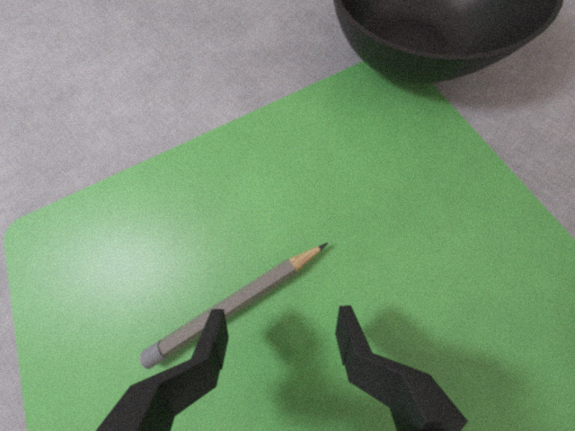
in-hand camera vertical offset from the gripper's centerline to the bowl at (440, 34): 14 centimeters up
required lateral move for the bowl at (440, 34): right
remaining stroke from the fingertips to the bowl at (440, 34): 15 centimeters
